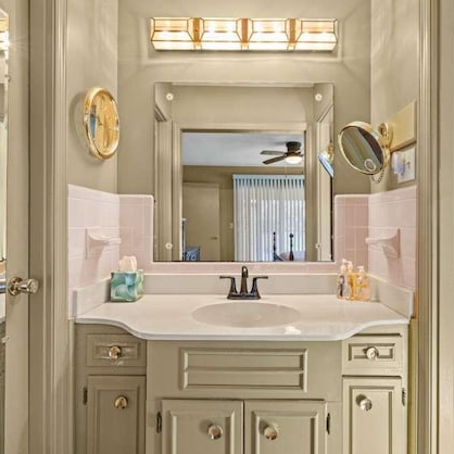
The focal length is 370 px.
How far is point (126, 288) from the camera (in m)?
1.711
